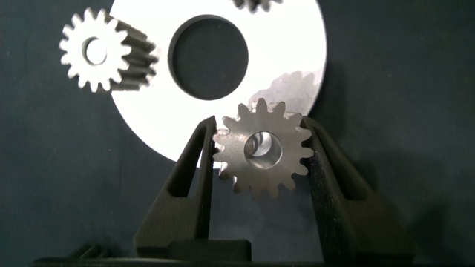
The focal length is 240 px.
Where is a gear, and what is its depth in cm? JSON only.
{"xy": [107, 49], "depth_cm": 12.1}
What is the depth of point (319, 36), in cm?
13.7
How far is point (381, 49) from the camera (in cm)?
13.8
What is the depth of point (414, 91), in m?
0.14
